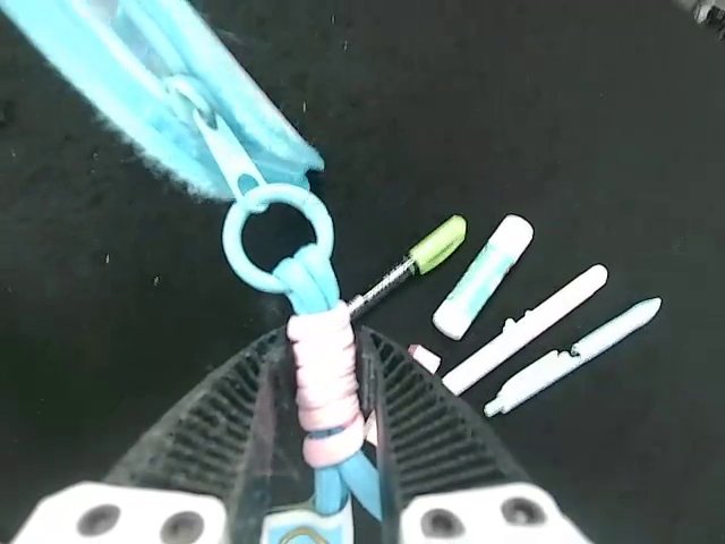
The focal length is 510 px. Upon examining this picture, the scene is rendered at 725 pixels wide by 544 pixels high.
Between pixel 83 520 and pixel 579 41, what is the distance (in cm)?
33.3

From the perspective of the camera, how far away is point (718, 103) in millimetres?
317

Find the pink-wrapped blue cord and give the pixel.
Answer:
[326,379]

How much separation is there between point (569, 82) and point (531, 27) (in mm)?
38

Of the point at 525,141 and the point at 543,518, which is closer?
the point at 543,518

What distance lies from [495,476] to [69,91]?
11.21 inches

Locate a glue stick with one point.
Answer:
(485, 275)

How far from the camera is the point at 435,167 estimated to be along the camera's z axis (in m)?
0.281

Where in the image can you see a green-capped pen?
[412,258]

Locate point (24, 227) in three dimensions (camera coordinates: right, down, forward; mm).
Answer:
(-171, -19, 267)

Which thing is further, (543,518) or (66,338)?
(66,338)

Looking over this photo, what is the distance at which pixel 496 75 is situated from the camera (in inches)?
11.54

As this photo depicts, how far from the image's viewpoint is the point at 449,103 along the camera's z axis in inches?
11.27

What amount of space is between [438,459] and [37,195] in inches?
10.46

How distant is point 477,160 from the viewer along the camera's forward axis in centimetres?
28.5

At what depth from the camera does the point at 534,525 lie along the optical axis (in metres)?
0.073

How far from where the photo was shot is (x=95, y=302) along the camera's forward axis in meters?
0.268

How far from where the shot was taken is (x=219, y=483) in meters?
0.080

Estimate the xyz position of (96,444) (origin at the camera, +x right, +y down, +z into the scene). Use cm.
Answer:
(-12.8, 8.9, 25.5)
